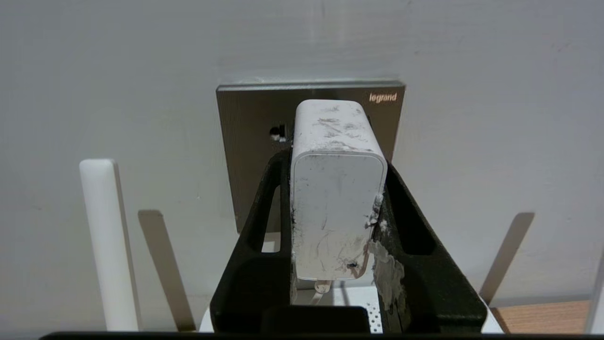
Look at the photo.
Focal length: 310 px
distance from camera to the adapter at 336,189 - 0.11 m.
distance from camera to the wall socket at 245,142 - 0.16 m.
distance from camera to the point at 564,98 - 0.17 m.
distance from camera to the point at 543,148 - 0.18 m.
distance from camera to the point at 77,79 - 0.14 m.
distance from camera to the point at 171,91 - 0.15 m.
